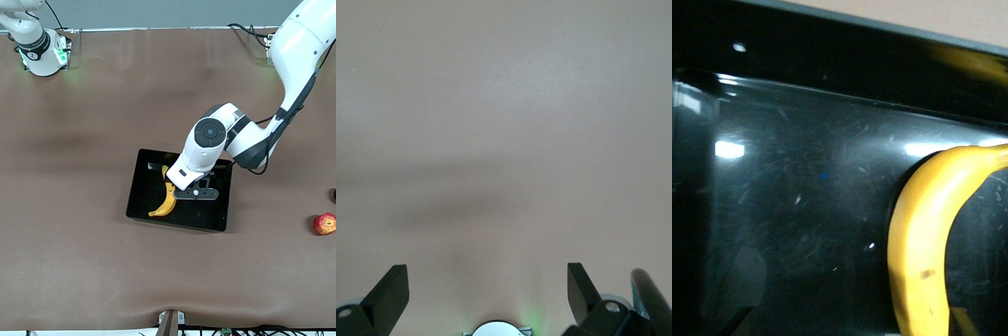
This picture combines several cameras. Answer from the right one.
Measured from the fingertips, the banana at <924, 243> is 70 mm away.
